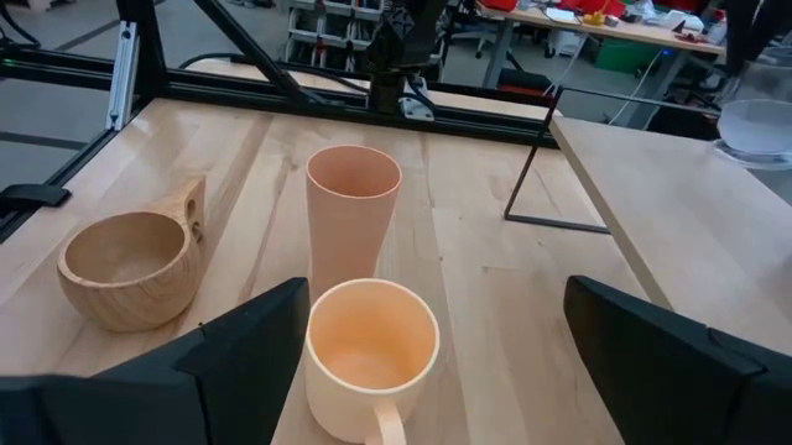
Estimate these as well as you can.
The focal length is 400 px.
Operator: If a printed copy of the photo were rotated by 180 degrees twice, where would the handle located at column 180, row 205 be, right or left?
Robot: Left
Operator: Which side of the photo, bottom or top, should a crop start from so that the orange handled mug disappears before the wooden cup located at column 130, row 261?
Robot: Bottom
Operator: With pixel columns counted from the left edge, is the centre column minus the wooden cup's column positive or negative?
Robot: Positive
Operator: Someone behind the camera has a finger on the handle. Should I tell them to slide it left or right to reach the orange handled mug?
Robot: Right
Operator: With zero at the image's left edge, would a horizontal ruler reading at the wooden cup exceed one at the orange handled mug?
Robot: No
